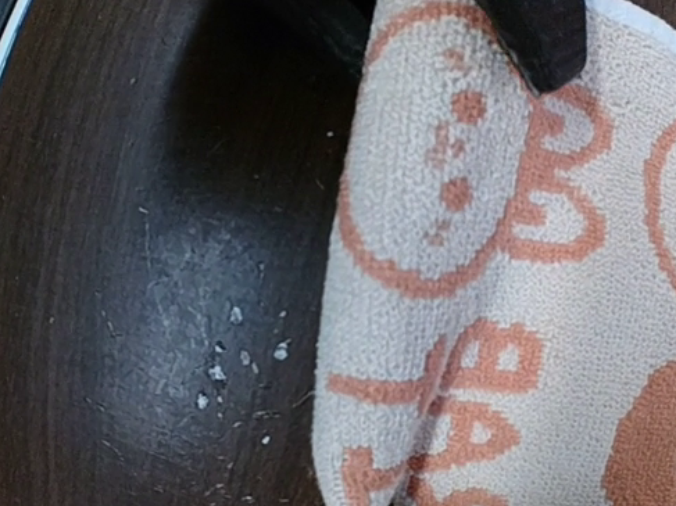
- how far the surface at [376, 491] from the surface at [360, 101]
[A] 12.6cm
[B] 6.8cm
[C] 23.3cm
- [B]
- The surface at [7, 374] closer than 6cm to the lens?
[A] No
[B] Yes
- [A]
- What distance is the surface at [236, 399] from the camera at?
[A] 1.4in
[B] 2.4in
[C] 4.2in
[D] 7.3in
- [C]
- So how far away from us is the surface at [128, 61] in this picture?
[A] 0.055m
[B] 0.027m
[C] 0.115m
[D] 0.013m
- [C]
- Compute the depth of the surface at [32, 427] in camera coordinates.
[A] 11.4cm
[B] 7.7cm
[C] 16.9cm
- [A]
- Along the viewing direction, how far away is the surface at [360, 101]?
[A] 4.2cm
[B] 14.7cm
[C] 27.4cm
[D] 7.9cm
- [D]
